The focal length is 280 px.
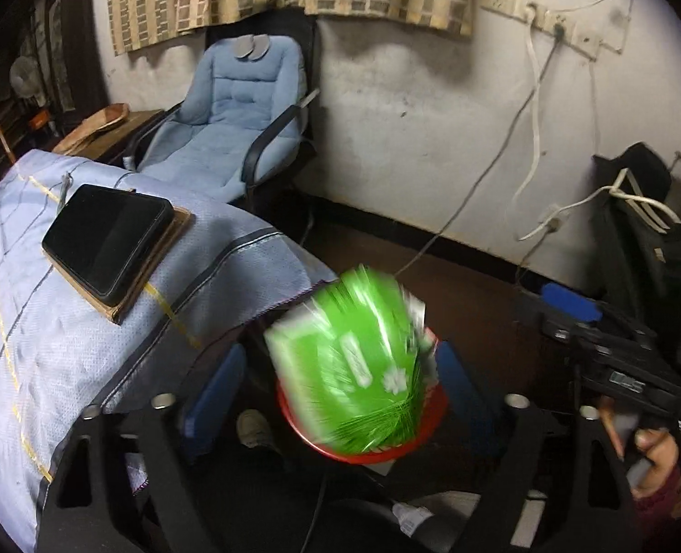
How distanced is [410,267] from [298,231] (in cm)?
47.1

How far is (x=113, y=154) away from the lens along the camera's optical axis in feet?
2.587

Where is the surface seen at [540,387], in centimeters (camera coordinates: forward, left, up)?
(73.1, -68.5, -38.4)

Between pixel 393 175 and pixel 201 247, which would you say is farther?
pixel 393 175

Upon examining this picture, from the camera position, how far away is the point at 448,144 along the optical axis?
71.1 centimetres

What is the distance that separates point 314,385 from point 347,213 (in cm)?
103.7

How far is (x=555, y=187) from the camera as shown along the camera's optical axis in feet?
2.089

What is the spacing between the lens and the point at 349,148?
2.844 ft

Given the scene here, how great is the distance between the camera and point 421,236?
1.038m

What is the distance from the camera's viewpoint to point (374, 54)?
22.49 inches

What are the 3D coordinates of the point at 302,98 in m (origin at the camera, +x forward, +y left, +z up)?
(0.624, 0.100, 0.462)

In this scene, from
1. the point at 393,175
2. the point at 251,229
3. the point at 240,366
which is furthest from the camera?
the point at 393,175

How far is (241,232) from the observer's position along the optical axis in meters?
0.184

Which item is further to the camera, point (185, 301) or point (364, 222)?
point (364, 222)

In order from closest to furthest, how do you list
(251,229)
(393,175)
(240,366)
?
(240,366), (251,229), (393,175)

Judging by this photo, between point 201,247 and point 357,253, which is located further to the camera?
point 357,253

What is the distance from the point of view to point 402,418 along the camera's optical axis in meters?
0.100

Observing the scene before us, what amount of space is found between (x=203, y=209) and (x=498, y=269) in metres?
1.080

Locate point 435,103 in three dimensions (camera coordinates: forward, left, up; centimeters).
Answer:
(62.9, -25.8, 46.9)

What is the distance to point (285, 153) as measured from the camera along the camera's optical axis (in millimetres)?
635

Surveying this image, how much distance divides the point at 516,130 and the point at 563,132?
144 mm

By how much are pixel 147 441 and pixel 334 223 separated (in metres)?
1.142
